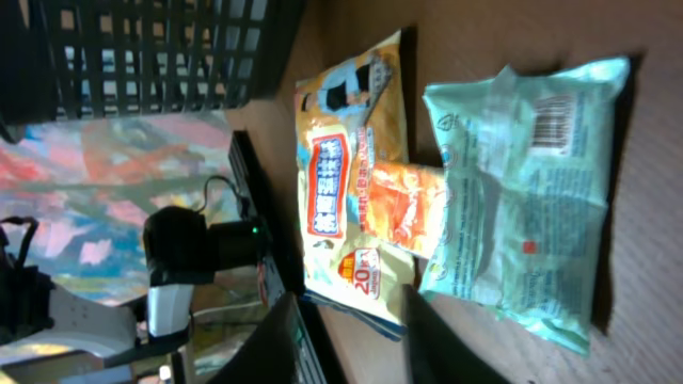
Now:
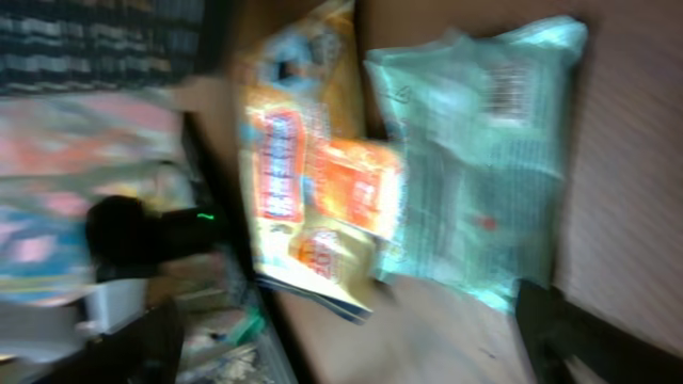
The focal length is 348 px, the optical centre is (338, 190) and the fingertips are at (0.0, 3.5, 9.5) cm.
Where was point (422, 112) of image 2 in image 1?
[463, 139]
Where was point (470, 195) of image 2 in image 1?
[509, 219]
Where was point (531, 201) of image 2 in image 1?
[571, 226]
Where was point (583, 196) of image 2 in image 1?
[627, 224]
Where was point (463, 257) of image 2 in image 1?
[502, 278]
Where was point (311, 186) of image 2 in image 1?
[354, 204]
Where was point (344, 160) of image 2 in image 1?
[386, 181]
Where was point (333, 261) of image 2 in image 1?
[372, 278]
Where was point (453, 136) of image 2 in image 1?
[492, 161]
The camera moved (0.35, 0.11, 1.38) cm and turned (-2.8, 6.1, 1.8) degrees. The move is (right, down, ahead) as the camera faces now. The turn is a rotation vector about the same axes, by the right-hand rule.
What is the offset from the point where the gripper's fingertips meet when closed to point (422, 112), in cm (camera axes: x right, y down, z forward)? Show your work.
Match in image 1: (463, 139)
Lens distortion: small
Corrected for the turn = (463, 139) rotated by (2.8, -6.1, -1.8) degrees = (422, 120)
Shift in y = 120 - 112 = 8 px, too small to triangulate
Depth by eye ≈ 17.2 cm
Right of the camera = (x - centre x) * depth / focal length = (422 - 338) * 17.2 / 348 = 4.2 cm
Down from the camera = (y - centre y) * depth / focal length = (112 - 190) * 17.2 / 348 = -3.9 cm
From the fingertips = (right, down, depth) - fingertips = (4.2, -3.9, 17.2) - (0.0, 3.5, 9.5) = (4.2, -7.4, 7.7) cm
Would closing now pinch that exact spot? no
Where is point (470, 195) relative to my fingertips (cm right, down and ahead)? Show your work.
Match in image 1: (509, 219)
Lens distortion: small
Corrected for the turn = (509, 219) rotated by (2.8, -6.1, -1.8) degrees = (465, 196)
Shift in x = 465 - 470 = -5 px, too small to triangulate
Depth by eye ≈ 16.5 cm
Right of the camera = (x - centre x) * depth / focal length = (470 - 338) * 16.5 / 348 = 6.3 cm
Down from the camera = (y - centre y) * depth / focal length = (195 - 190) * 16.5 / 348 = 0.2 cm
From the fingertips = (right, down, depth) - fingertips = (6.3, 0.2, 16.5) - (0.0, 3.5, 9.5) = (6.3, -3.3, 7.0) cm
Would closing now pinch that exact spot? no
